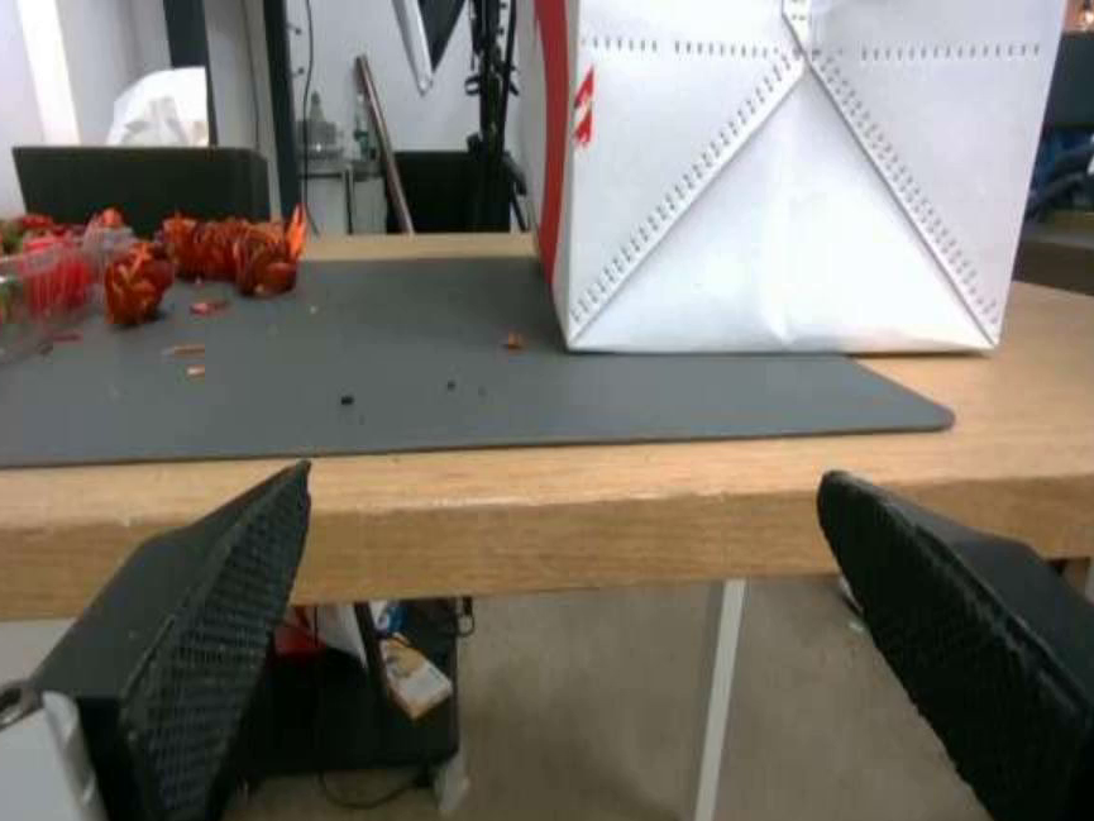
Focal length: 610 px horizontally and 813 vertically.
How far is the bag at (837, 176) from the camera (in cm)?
26.2
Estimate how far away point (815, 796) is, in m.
1.101
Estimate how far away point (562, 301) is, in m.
0.283
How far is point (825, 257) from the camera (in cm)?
26.1
